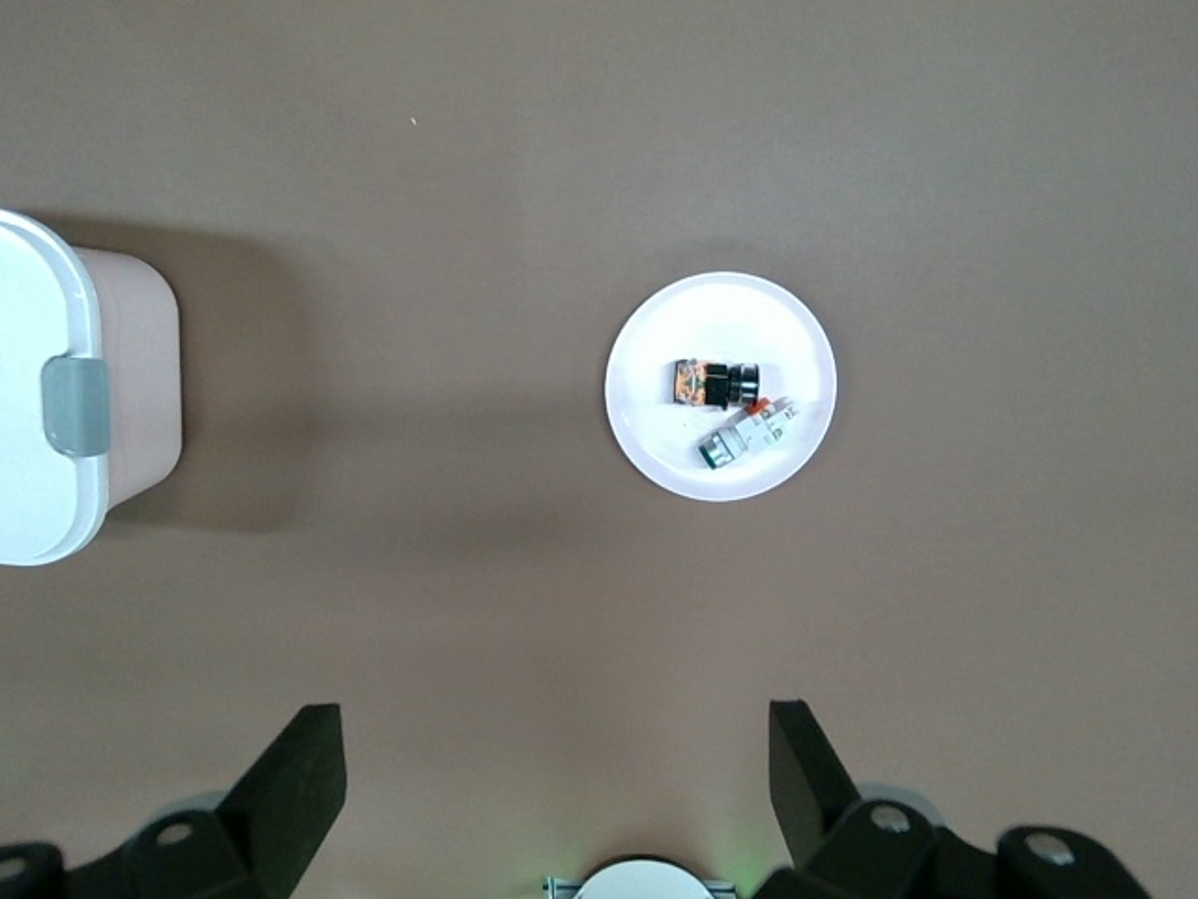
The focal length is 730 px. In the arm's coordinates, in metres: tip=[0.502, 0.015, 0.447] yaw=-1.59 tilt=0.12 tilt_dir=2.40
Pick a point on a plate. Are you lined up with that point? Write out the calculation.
Plate: pixel (646, 403)
Going straight down, the gripper lands at: (625, 416)
Gap right in the image ≈ 0.017 m
Gap up in the image ≈ 0.009 m
Image right, in the arm's axes = (cos(yaw), sin(yaw)) = (cos(-1.59), sin(-1.59)) = (-0.019, -1.000)
Image up, in the arm's axes = (-sin(yaw), cos(yaw)) = (1.000, -0.019)
Move = gap right * image right + gap up * image up = 0.017 * (-0.019, -1.000) + 0.009 * (1.000, -0.019) = (0.009, -0.017) m
New position = tip + move = (0.502, 0.015) + (0.009, -0.017) = (0.511, -0.002) m
Length of the move = sqrt(0.009^2 + (-0.017)^2) = 0.019 m
Lined up (within 0.02 m)? 0.019 < 0.02, so yes
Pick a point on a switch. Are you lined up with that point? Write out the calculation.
Switch: pixel (714, 383)
Going straight down, the gripper lands at: (625, 416)
Gap right in the image ≈ 0.070 m
Gap up in the image ≈ 0.028 m
Image right, in the arm's axes = (cos(yaw), sin(yaw)) = (cos(-1.59), sin(-1.59)) = (-0.019, -1.000)
Image up, in the arm's axes = (-sin(yaw), cos(yaw)) = (1.000, -0.019)
Move = gap right * image right + gap up * image up = 0.070 * (-0.019, -1.000) + 0.028 * (1.000, -0.019) = (0.027, -0.071) m
New position = tip + move = (0.502, 0.015) + (0.027, -0.071) = (0.529, -0.056) m
Length of the move = sqrt(0.027^2 + (-0.071)^2) = 0.076 m
Lined up (within 0.02 m)? 0.076 >= 0.02, so no
